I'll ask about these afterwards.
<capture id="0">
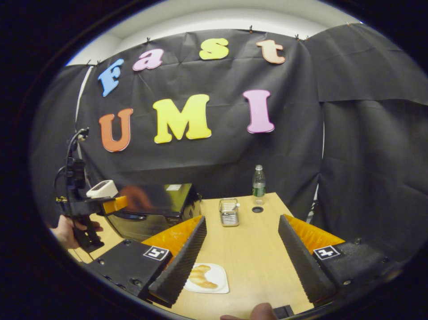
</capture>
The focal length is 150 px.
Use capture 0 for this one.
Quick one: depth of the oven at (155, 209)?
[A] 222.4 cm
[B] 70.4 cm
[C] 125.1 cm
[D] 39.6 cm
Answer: D
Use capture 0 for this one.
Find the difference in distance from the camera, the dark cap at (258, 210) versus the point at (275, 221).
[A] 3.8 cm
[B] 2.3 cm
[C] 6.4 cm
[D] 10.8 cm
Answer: D
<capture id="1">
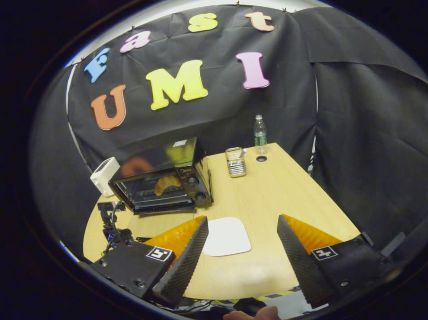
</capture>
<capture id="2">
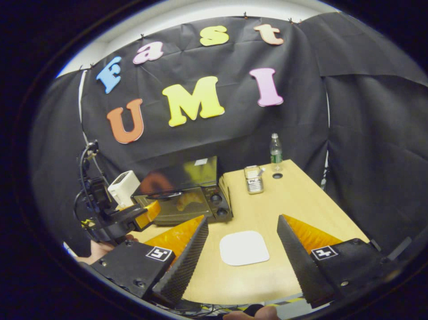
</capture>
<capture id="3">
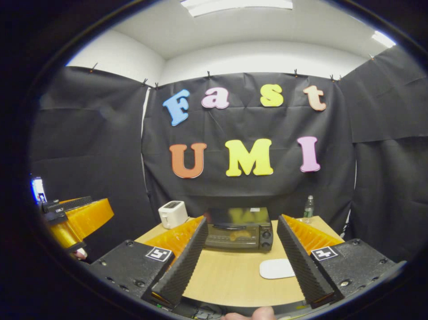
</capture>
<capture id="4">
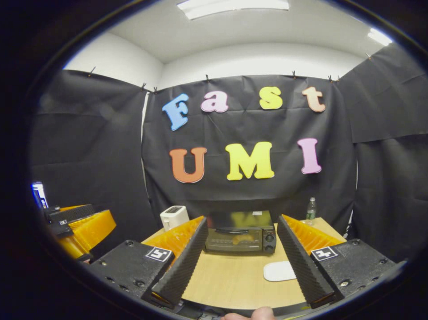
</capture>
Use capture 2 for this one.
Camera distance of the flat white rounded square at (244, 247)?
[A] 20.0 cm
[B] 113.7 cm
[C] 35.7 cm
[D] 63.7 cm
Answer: C
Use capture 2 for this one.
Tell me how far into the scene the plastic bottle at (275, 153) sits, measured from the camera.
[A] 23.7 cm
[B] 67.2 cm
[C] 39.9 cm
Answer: B
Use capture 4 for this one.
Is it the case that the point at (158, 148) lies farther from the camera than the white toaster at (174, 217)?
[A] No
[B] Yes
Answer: B
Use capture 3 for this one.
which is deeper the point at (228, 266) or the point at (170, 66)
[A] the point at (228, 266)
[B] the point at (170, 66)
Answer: B
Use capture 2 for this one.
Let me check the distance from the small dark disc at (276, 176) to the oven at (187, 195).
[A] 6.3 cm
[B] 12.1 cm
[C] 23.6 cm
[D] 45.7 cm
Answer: D
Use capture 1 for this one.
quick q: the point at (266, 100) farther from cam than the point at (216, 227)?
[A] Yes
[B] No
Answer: A
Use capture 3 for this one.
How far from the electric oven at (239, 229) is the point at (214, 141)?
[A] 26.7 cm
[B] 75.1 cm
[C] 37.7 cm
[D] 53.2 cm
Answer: B
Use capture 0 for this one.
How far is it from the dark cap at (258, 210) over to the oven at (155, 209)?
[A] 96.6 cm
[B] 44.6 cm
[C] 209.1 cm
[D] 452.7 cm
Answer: B
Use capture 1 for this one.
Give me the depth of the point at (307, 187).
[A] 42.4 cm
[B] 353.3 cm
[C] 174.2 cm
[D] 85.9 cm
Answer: A
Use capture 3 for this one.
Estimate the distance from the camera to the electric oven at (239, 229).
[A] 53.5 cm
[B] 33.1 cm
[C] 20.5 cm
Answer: A
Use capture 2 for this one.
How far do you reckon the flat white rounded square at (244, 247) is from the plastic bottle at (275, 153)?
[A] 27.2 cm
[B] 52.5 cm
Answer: B
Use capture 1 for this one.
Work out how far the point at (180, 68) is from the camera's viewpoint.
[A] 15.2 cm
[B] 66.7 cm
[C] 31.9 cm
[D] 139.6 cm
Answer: B
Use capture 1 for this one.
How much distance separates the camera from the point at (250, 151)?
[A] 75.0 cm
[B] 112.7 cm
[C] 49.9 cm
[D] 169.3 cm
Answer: A
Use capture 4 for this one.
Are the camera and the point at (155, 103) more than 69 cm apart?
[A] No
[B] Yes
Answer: B
